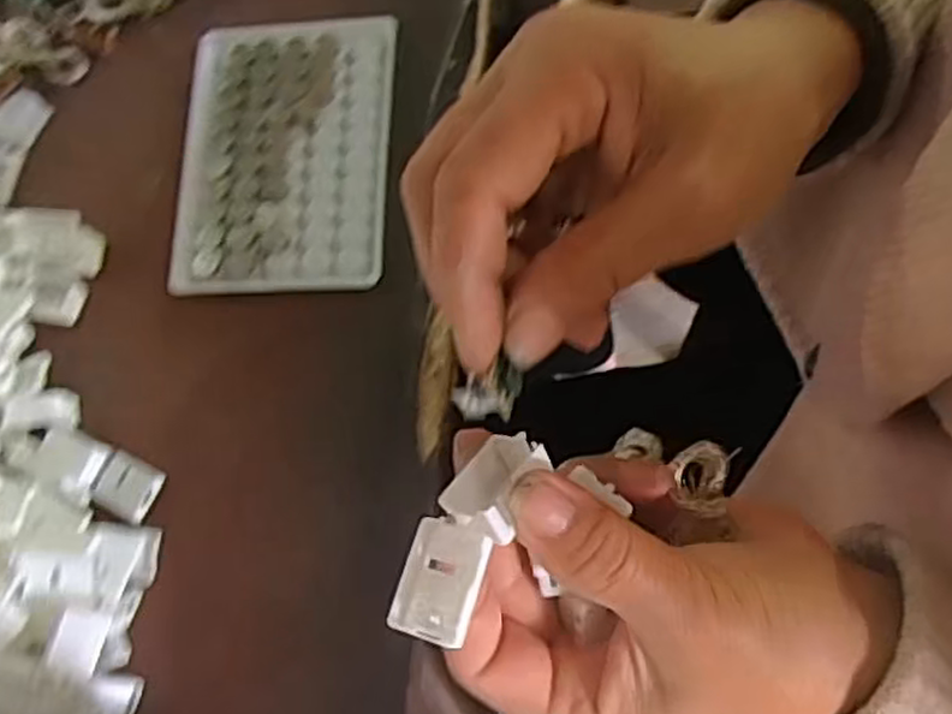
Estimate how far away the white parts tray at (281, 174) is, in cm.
38.1
